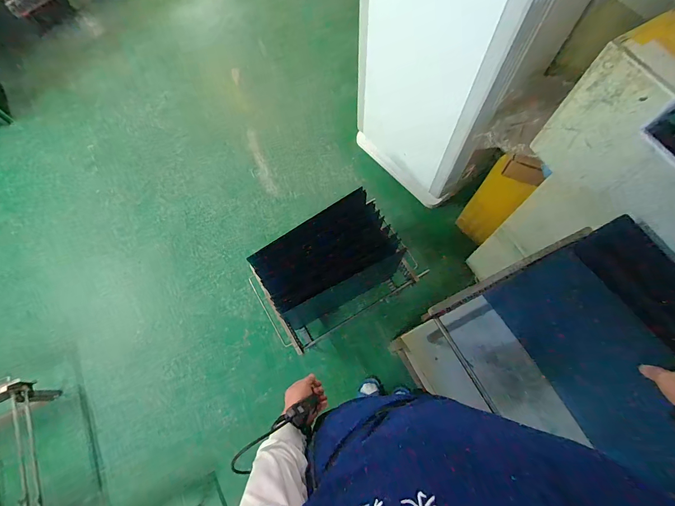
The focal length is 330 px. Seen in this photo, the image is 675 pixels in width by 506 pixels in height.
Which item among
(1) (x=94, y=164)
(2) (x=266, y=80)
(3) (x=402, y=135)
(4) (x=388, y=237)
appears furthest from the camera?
(2) (x=266, y=80)

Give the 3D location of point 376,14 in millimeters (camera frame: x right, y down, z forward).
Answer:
(139, -869, 1261)

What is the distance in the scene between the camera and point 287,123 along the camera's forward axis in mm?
2130

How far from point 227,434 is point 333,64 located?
2372mm

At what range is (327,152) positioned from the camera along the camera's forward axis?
1980mm

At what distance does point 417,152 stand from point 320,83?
3.552 feet

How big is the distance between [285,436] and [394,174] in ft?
5.094

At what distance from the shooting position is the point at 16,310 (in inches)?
62.04

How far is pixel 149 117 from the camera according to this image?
7.115ft

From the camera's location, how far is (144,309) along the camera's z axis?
1.627 m

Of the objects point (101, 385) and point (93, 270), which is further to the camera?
point (93, 270)

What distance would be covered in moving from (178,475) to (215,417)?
0.888 feet

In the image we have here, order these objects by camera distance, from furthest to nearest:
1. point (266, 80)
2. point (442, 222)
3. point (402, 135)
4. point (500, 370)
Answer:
1. point (266, 80)
2. point (442, 222)
3. point (402, 135)
4. point (500, 370)

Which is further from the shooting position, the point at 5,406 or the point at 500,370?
the point at 5,406

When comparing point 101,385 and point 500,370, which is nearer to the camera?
point 500,370

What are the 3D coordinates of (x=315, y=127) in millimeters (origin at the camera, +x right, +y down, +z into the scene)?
(-143, -780, 2110)

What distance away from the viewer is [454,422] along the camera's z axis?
67.6 centimetres

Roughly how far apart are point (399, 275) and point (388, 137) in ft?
2.348

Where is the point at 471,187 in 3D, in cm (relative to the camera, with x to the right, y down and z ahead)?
(66.0, -32.1, 170.4)

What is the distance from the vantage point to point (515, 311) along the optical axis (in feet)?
3.233

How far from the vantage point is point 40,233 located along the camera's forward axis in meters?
1.795

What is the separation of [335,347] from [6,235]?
6.393 ft

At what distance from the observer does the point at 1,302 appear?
1.590 metres
